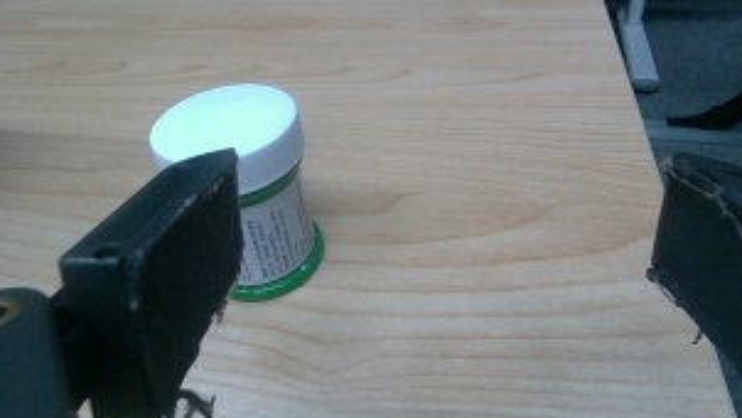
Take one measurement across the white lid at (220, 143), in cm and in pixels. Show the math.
Actual size ≈ 3.7 cm
Edges: (156, 159), (297, 124)
Size in pixels = √((297 − 156)² + (159 − 124)²) = 145 px
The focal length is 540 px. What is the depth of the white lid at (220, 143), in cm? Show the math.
Depth = focal length × actual size / size in pixels = 540 × 3.7 / 145 = 13.8 cm
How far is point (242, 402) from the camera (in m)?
0.138
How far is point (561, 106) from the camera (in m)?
0.242
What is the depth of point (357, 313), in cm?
15.9
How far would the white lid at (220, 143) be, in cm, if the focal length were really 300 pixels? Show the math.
Depth = focal length × actual size / size in pixels = 300 × 3.7 / 145 = 7.7 cm
